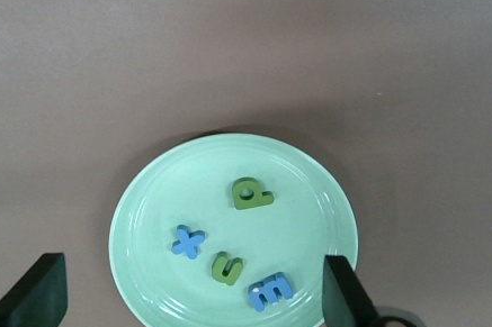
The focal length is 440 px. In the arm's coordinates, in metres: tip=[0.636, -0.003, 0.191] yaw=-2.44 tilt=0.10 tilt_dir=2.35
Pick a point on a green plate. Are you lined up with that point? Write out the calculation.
Green plate: at (207, 317)
Spot straight below the gripper: (207, 149)
Error right in the picture ~ -0.004 m
Error up in the picture ~ -0.156 m
Picture right, in the arm's axes = (cos(yaw), sin(yaw)) = (cos(-2.44), sin(-2.44)) = (-0.764, -0.645)
Picture up, in the arm's axes = (-sin(yaw), cos(yaw)) = (0.645, -0.764)
Move = error right * picture right + error up * picture up = -0.004 * (-0.764, -0.645) + (-0.156) * (0.645, -0.764) = (-0.098, 0.122) m
Goal = tip + move = (0.636, -0.003) + (-0.098, 0.122) = (0.538, 0.119) m
Distance to move = sqrt((-0.098)**2 + 0.122**2) = 0.156 m
Lined up (within 0.02 m)? 0.156 >= 0.02, so no
